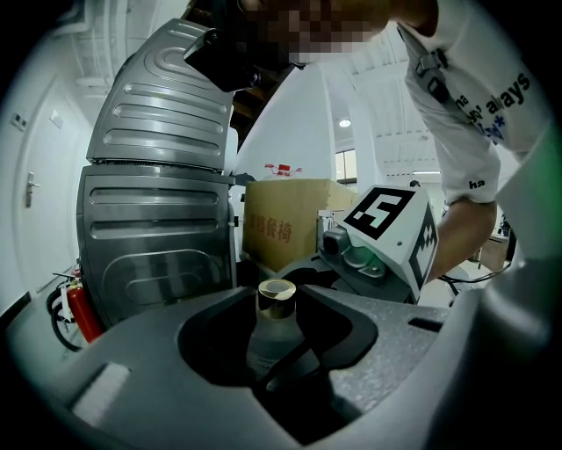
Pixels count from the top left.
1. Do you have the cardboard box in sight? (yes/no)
yes
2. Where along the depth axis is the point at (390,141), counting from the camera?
I'd say 223.0 cm.
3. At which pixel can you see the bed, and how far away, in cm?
I can't find the bed in this picture.
